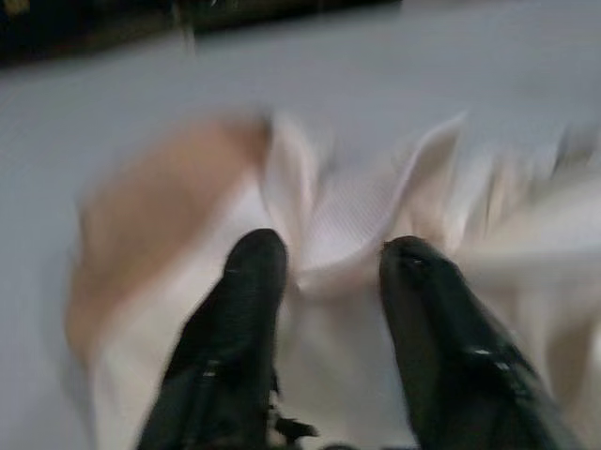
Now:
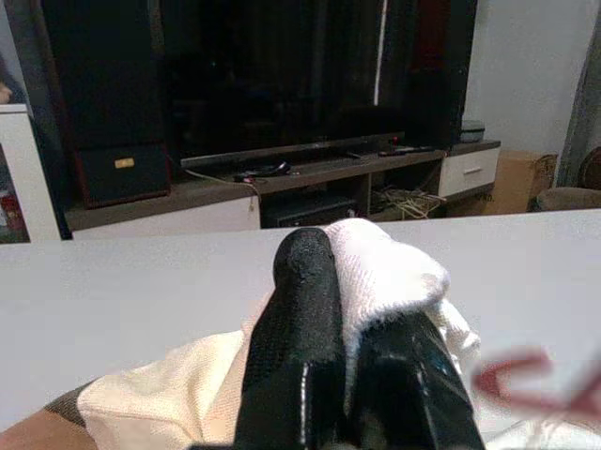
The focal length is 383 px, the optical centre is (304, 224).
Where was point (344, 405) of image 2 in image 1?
on the gripper
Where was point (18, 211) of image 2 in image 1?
out of view
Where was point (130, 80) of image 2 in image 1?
out of view
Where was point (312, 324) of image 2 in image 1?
on the gripper
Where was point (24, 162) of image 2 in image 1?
out of view
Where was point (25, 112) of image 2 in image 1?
out of view
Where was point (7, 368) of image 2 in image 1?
out of view
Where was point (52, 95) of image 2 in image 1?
out of view
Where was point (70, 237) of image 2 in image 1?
out of view
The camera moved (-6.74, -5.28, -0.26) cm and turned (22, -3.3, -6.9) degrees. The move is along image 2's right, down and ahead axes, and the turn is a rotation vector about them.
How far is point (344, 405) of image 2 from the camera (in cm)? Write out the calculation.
Same point in image 1: it moves with the camera, so can't triangulate
Depth by eye ~ 6.3 cm
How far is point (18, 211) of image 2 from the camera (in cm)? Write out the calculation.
Same point in image 1: out of view, so can't triangulate
Depth by eye ~ 86.3 cm
